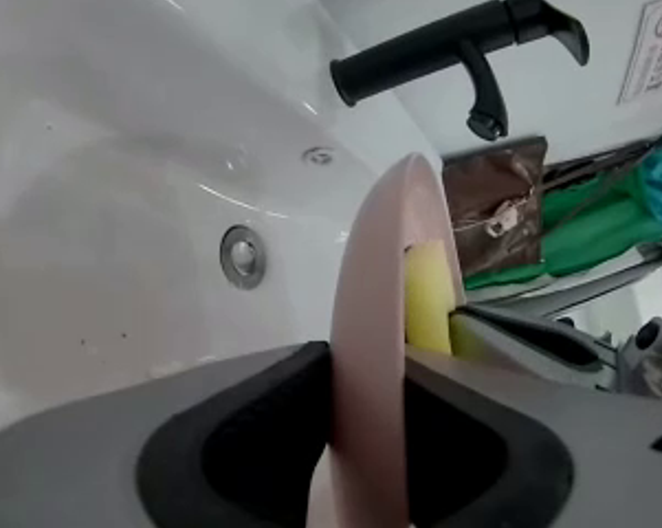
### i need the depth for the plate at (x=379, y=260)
Looks like 0.10m.

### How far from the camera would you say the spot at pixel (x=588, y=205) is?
Its depth is about 0.70m.

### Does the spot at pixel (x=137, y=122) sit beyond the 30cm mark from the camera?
no

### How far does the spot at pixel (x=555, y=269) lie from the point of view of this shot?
Somewhere near 0.77m.

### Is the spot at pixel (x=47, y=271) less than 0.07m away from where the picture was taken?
no

